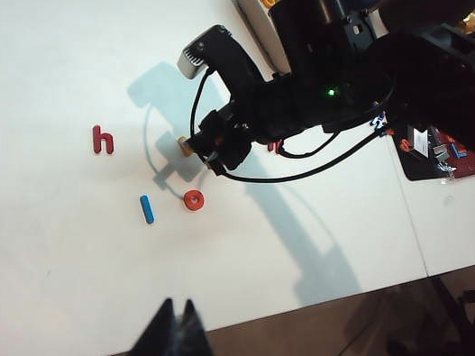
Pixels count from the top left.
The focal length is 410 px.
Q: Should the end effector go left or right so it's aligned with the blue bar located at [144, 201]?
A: Left
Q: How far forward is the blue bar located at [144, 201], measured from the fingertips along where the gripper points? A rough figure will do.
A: Roughly 30 cm
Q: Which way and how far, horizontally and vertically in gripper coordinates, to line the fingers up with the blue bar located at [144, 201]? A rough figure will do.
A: Left 7 cm / down 19 cm
